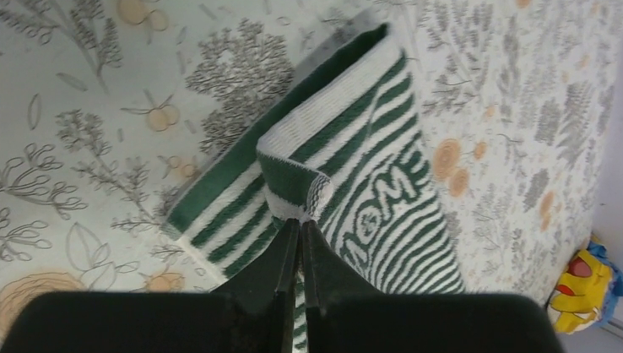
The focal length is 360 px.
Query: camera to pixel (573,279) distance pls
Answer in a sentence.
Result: The depth is 66.5 cm.
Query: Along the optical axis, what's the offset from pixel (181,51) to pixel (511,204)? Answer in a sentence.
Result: Pixel (511,204) sits 27.4 cm further back.
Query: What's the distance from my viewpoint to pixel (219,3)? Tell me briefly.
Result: About 17.0 cm from the camera.
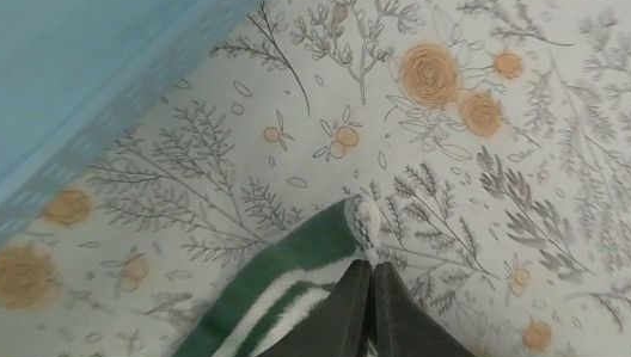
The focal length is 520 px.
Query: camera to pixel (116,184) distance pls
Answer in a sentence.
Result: The depth is 26.8 cm.
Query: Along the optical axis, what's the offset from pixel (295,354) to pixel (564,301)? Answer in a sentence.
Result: Pixel (564,301) sits 22.6 cm further back.
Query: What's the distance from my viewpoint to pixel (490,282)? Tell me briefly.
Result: About 29.9 cm from the camera.
